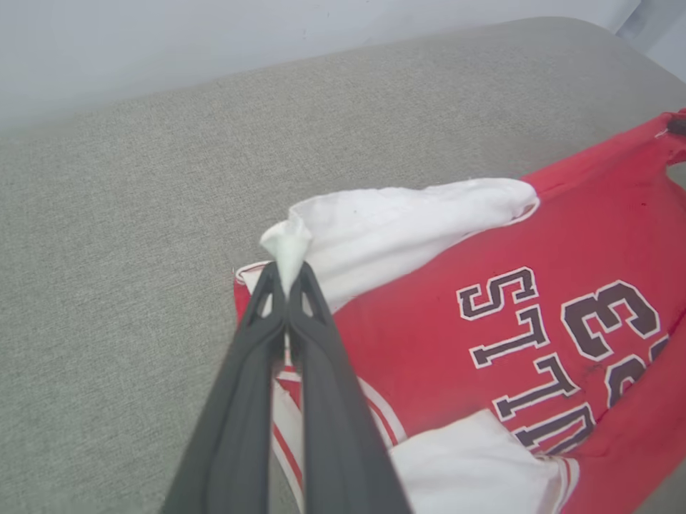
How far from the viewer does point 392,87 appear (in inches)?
14.75

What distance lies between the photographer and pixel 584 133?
14.93 inches

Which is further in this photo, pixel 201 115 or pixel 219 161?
pixel 201 115

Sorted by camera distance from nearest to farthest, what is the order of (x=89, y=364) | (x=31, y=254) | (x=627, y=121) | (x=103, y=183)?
1. (x=89, y=364)
2. (x=31, y=254)
3. (x=103, y=183)
4. (x=627, y=121)

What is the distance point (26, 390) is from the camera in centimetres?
18.2

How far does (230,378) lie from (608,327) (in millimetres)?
301

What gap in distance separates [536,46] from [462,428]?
1.613ft

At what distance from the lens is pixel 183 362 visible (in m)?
0.205

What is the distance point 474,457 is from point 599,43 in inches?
23.25

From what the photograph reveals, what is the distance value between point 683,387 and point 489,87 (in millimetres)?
319

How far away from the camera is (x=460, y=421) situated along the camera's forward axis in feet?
0.685

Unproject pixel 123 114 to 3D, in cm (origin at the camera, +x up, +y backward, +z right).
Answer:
(13.8, -31.1, -21.1)

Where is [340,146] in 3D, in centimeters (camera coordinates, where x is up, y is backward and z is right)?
(9.9, -31.4, -0.2)

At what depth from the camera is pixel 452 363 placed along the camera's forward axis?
0.777 ft

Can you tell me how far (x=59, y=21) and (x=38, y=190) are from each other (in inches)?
9.66

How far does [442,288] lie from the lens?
0.258m

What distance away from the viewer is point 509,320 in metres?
0.258

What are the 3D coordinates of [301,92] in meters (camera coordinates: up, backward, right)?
(0.170, -0.354, -0.042)

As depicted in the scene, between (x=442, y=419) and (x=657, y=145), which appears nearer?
(x=442, y=419)

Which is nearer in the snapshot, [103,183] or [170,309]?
[170,309]

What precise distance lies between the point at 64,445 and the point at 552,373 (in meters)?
0.301

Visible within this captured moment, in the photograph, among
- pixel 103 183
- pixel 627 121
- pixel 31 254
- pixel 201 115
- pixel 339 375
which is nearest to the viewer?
pixel 339 375

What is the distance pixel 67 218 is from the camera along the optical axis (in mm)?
238
